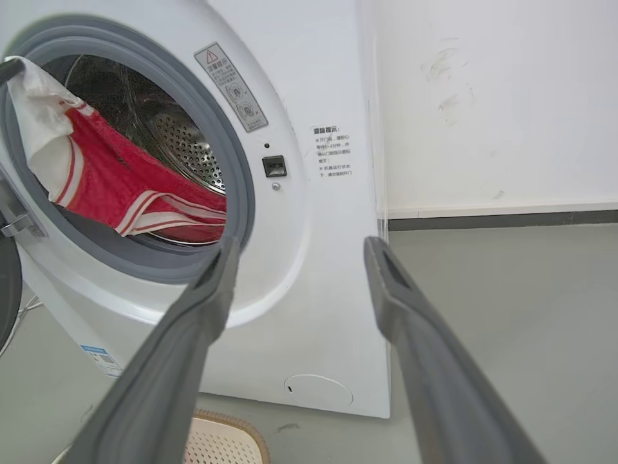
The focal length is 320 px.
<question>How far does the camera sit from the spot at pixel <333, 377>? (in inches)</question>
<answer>19.5 inches</answer>
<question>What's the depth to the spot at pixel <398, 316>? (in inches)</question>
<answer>3.2 inches</answer>
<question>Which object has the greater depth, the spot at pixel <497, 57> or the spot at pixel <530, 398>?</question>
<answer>the spot at pixel <497, 57></answer>
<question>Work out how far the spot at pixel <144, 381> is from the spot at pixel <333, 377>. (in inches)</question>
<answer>19.1 inches</answer>
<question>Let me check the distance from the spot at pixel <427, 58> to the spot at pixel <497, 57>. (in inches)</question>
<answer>6.0 inches</answer>
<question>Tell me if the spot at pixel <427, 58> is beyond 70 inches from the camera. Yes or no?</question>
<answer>no</answer>
